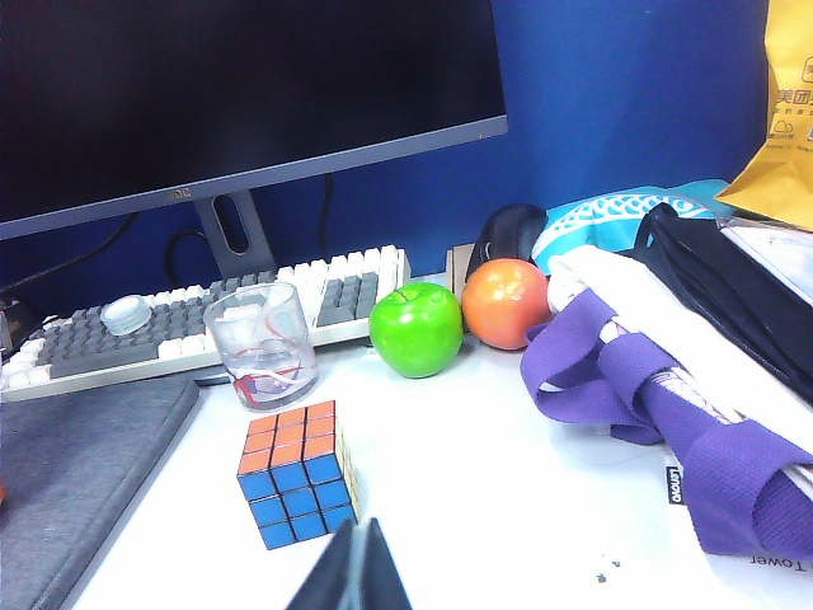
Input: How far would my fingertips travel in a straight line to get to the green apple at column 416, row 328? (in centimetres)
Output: 36.9cm
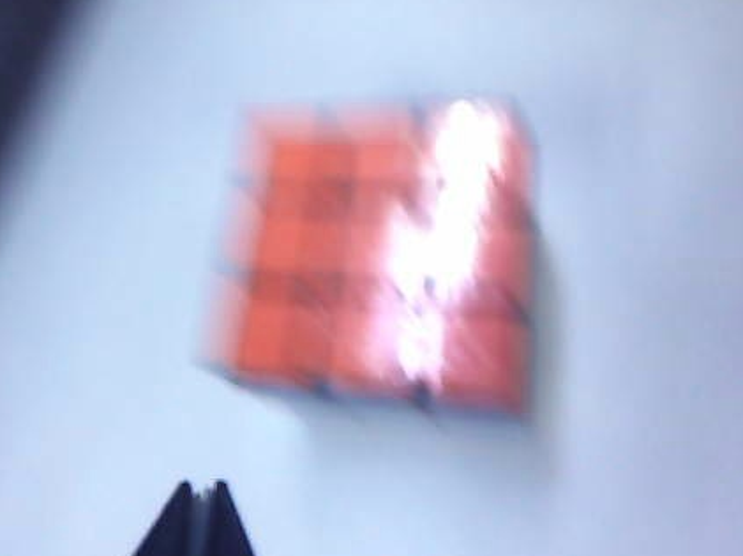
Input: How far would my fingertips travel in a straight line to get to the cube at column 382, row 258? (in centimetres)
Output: 6.8cm
